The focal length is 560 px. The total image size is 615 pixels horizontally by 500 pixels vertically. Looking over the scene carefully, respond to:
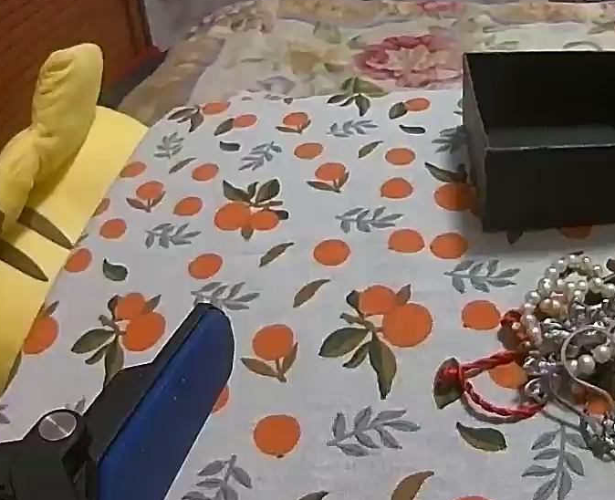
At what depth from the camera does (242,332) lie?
28.4 centimetres

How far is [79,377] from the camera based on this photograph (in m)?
0.28

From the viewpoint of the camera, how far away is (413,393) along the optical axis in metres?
0.24

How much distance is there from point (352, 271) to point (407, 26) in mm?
1156

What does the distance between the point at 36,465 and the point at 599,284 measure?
0.24m

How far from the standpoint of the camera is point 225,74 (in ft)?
3.58

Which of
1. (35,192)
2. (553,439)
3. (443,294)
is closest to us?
(553,439)

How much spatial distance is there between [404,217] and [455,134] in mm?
99

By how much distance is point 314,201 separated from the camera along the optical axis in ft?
1.17

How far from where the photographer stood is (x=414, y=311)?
0.904 ft

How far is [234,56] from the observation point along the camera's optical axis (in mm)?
1179

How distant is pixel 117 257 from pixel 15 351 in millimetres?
210

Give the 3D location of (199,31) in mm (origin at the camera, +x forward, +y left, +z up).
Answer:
(1318, 291, 524)

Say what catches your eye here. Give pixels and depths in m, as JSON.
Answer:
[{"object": "black box", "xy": [580, 148], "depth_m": 0.259}]

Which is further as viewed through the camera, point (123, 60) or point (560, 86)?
point (123, 60)

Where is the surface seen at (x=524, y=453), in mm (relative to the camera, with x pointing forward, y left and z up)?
(208, -82, -87)

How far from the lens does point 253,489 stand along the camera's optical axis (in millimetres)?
220

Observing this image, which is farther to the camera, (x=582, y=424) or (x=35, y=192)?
(x=35, y=192)
